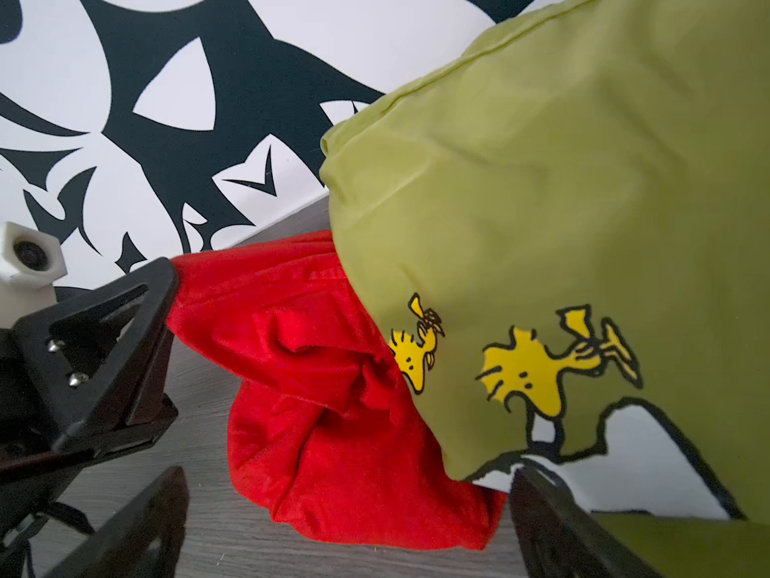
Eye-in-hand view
Q: sideways move needed to align with the red cloth at (334, 457) in m?
A: Close to 0.008 metres left.
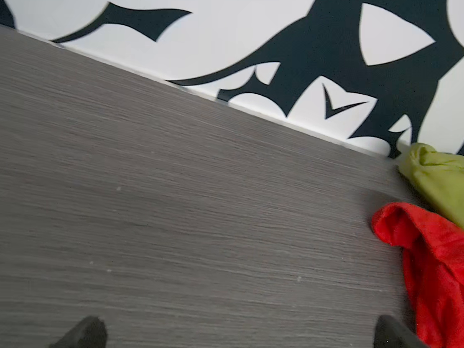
Q: sideways move needed to align with the red cloth at (449, 272) in m?
A: Close to 0.242 metres right.
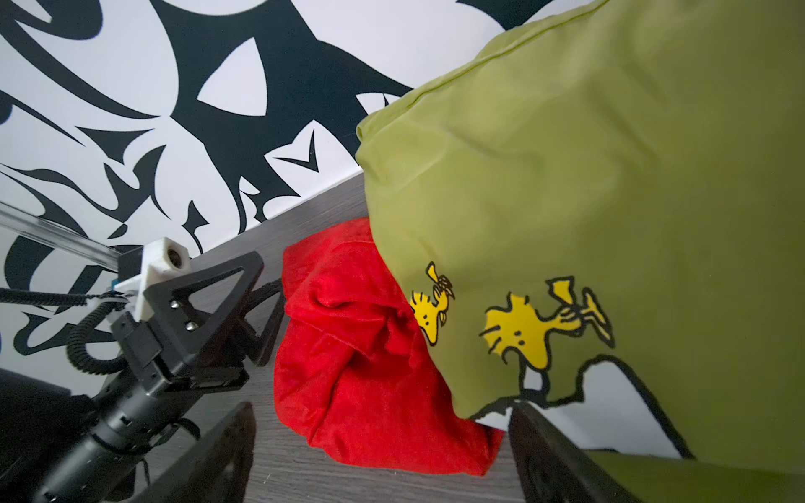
Q: sideways move needed to align with the red cloth at (362, 393) in m?
A: Close to 0.013 metres left.
